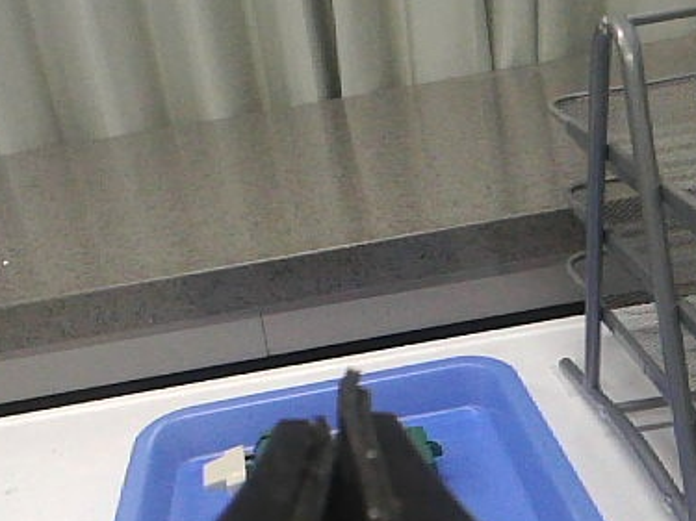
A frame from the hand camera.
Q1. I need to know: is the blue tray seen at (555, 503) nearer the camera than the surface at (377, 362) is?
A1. Yes.

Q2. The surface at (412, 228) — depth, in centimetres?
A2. 73.0 cm.

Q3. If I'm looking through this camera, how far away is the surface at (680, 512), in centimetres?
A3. 47.8 cm.

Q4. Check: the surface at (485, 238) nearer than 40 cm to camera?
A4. No.

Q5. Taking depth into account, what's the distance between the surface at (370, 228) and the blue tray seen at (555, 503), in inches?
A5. 12.3 in.

